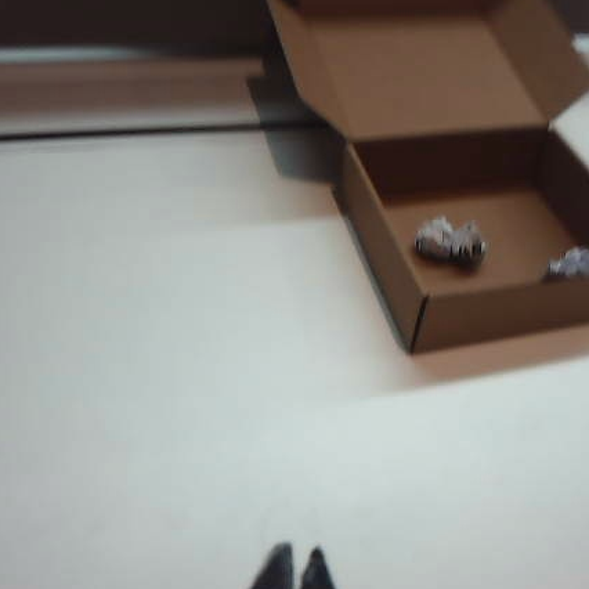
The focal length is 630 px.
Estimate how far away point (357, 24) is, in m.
0.632
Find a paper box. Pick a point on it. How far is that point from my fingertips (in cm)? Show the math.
Where the fingertips would meet: at (298, 572), depth ≈ 9.5 cm
Paper box: at (441, 85), depth ≈ 59.9 cm
Forward = object depth − fingertip depth = 59.9 − 9.5 = 50.4 cm
Right of the fingertips ≈ 8.7 cm
Down from the fingertips ≈ -26.3 cm
Straight-line distance = √(forward² + right² + down²) = √(50.4² + 8.7² + (-26.3)²) = 57.5 cm
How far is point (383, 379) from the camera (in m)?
0.454
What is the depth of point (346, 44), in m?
0.611
